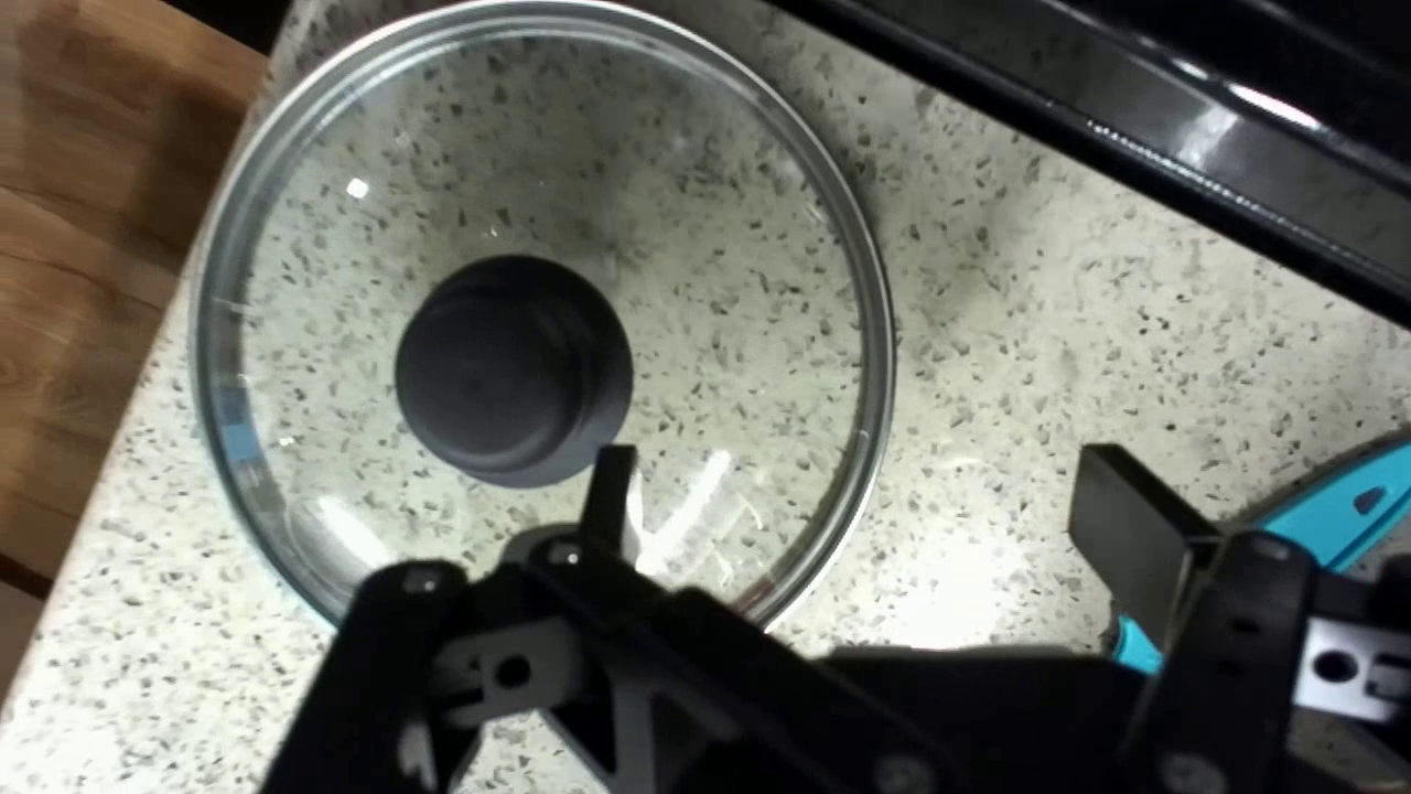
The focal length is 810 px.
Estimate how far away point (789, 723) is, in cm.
7.6
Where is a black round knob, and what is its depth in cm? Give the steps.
Pixel: (512, 354)
Edges: (417, 311), (616, 430)
Apparent span = √((616 − 417)² + (430 − 311)²) = 232 px
Real span ≈ 5.3 cm
Depth = focal length × real span ÷ apparent span = 810 × 5.3 ÷ 232 = 18.5 cm
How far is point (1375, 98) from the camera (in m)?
0.16
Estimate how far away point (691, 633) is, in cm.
9.1
